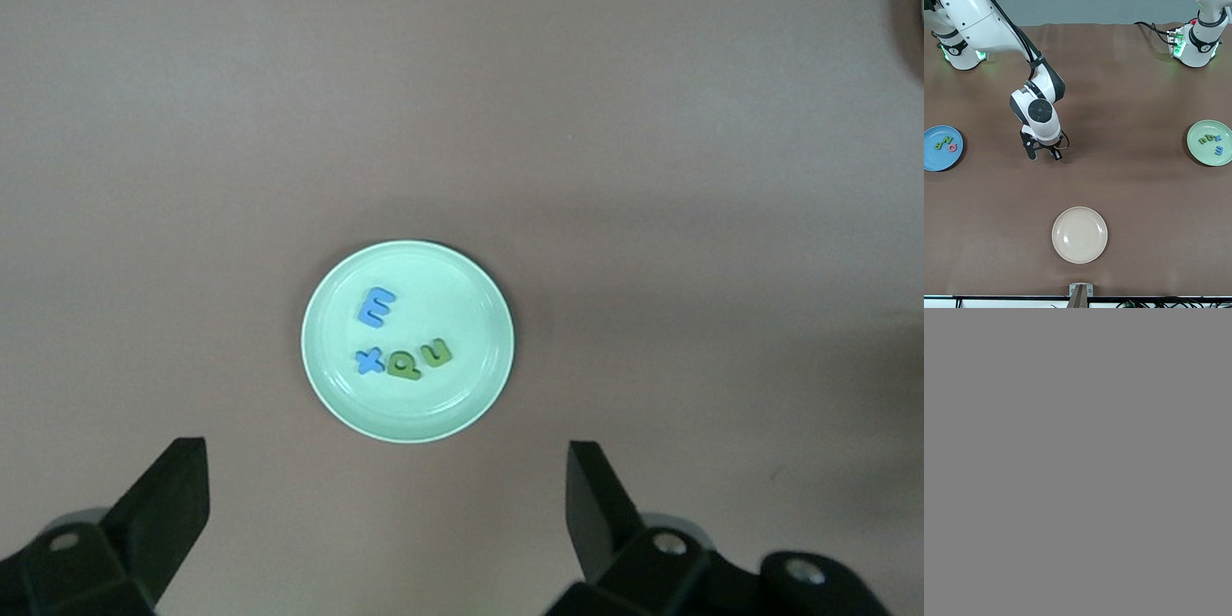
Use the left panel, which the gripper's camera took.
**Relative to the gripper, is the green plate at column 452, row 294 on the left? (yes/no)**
No.

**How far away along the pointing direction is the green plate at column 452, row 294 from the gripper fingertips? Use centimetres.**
Estimated 42.1 centimetres.

